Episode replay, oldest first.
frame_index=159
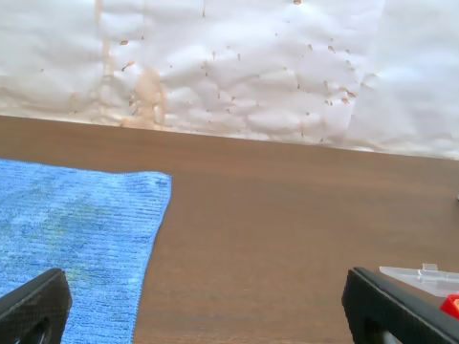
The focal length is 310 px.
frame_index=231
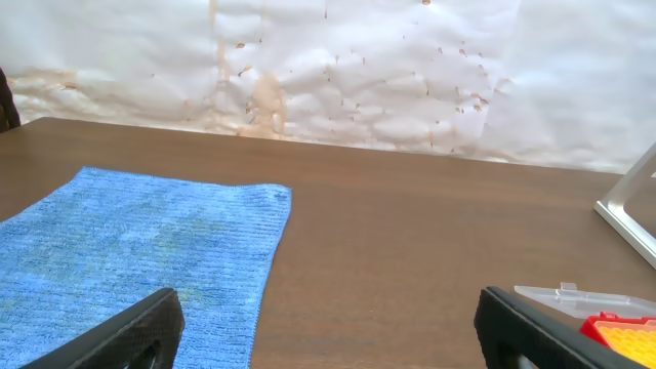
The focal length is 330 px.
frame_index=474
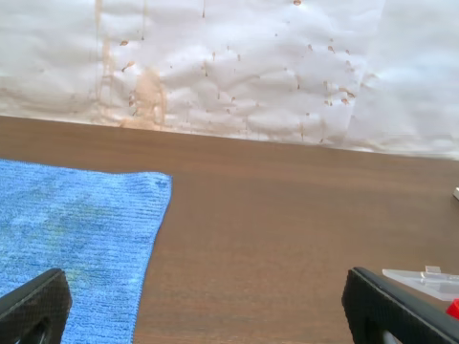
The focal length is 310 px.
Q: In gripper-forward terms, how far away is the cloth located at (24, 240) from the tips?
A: Approximately 182 mm.
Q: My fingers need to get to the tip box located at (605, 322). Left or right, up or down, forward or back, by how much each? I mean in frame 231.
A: That's 199 mm right, 121 mm down and 112 mm forward.
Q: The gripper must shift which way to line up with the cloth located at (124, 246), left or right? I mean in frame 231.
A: Left, no doubt.
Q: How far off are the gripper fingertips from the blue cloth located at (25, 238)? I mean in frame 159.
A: Around 306 mm, I'd say.
